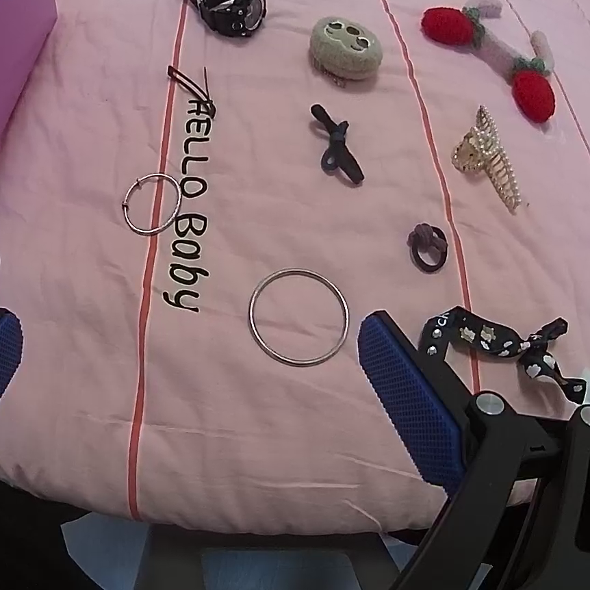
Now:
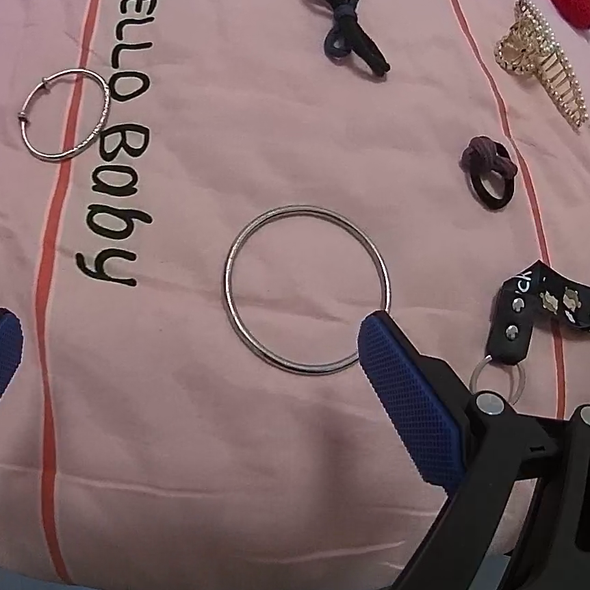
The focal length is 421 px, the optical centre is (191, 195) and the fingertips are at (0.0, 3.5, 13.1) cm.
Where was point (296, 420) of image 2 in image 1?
[287, 393]
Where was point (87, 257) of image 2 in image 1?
[170, 294]
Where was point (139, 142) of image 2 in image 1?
[200, 226]
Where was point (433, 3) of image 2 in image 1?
[408, 119]
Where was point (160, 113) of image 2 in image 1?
[213, 208]
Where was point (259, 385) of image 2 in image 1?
[268, 371]
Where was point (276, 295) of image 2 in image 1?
[280, 320]
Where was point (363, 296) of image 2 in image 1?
[332, 323]
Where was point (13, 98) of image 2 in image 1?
[117, 192]
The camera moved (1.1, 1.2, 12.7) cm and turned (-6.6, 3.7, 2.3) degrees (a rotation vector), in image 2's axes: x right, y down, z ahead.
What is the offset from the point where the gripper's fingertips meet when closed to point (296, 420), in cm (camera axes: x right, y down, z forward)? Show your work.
Match in image 1: (287, 393)
Lens distortion: significant, but it mostly cancels in the depth
Corrected for the turn = (287, 393) rotated by (6.6, -3.7, -2.3) degrees = (262, 331)
Shift in y = 331 - 420 = -89 px
Pixels from centre = 331 - 195 = 136 px
Depth = (focal length × move down - pixels from centre × move ahead) / shift = (421 × 1.2 - 136 × 12.7) / (-89) = (505.2 - 1727.2) / (-89) = -1222 / (-89) = 13.7 cm
Right of the camera ≈ 3.9 cm
Down from the camera ≈ 8.4 cm
From the fingertips = (right, down, depth) - fingertips = (3.9, 8.4, 13.7) - (0.0, 3.5, 13.1) = (3.9, 4.9, 0.6) cm
Between the fingers? no
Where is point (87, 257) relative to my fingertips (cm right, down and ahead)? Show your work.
Match in image 1: (170, 294)
Lens distortion: small
Corrected for the turn = (170, 294) rotated by (6.6, -3.7, -2.3) degrees = (146, 246)
Shift in x = 146 - 87 = 59 px
Pixels from centre = 146 - 191 = -45 px
Depth = (focal length × move right - pixels from centre × move ahead) / shift = (421 × 1.1 - (-45) × 12.7) / 59 = (463.1 - (-571.5)) / 59 = 1034.6 / 59 = 17.5 cm
Right of the camera ≈ -4.5 cm
Down from the camera ≈ 2.7 cm
From the fingertips = (right, down, depth) - fingertips = (-4.5, 2.7, 17.5) - (0.0, 3.5, 13.1) = (-4.5, -0.8, 4.4) cm
Between the fingers? no
